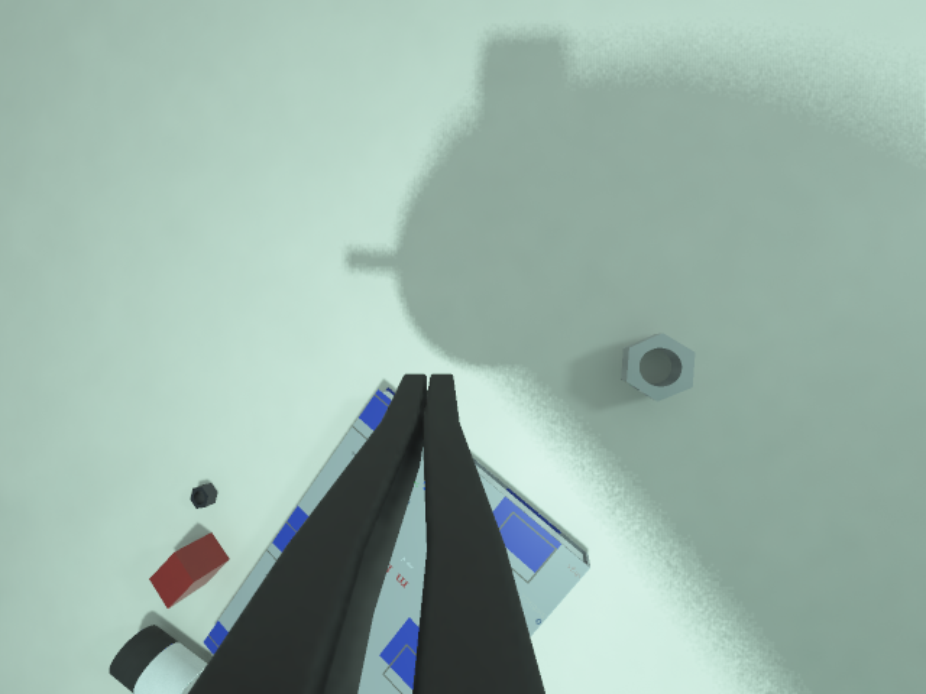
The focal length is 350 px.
sideways and vertical correction to aim the gripper at the battery at column 155, row 664 (cm)? No need to be exact. Count right and up as positive.
Answer: (-22, -26)
According to the camera on the gripper, do we move up or down to point at the block at column 188, row 570?
Answer: down
What distance lies between the nut at column 677, row 366 and the tips of the gripper (cm)? No need to be exact.
Answer: 15
how far is the nut at column 203, row 495 off the gripper centerline, left or right (cm)? No need to be exact. Use signs: + is right.
Answer: -20
Before grasping point column 423, row 35, should you move the gripper right?
Answer: no
Say whether the block at column 188, row 570 is left of the gripper.
Answer: yes
Which is the closer one to the gripper tips, point column 249, row 9 or point column 873, row 444?
Answer: point column 873, row 444
How far past the fingertips, in the pointing direction, is the battery at column 155, row 664 (cm)? No need to be exact.
Answer: 6
